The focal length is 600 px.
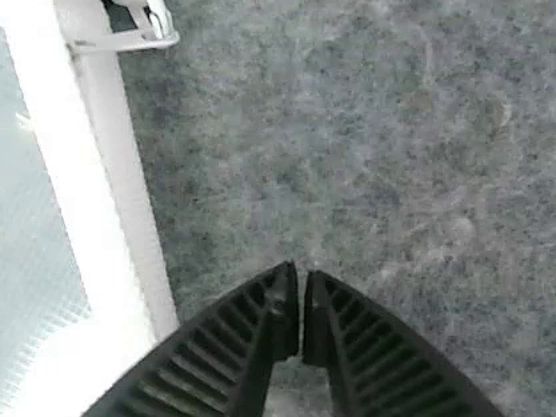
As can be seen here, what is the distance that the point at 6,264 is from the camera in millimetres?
150

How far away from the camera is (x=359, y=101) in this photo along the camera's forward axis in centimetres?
13.7

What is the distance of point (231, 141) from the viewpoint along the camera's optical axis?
5.64 inches

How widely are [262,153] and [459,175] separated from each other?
46 millimetres

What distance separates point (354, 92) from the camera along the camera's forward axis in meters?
0.138

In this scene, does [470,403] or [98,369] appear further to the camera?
[98,369]

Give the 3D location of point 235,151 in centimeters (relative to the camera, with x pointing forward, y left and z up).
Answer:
(14.3, 1.0, 1.4)

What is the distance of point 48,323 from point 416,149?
9.2 centimetres

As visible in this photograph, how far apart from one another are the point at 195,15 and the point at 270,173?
0.141 ft

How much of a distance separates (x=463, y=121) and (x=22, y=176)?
10.4cm

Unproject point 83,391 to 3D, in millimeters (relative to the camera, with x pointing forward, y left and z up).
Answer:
(141, 42, -40)

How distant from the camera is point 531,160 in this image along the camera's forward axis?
129 mm

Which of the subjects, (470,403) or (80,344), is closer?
(470,403)

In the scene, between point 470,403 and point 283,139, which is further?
point 283,139

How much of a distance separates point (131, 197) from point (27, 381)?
51mm

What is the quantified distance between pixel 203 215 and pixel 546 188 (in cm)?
7.8

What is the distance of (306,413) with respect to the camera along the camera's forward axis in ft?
0.447

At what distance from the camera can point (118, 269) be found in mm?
120

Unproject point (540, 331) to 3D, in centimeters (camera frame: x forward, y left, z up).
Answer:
(12.6, -5.7, -2.7)

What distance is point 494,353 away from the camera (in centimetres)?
12.8

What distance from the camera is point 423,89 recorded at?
0.134 metres
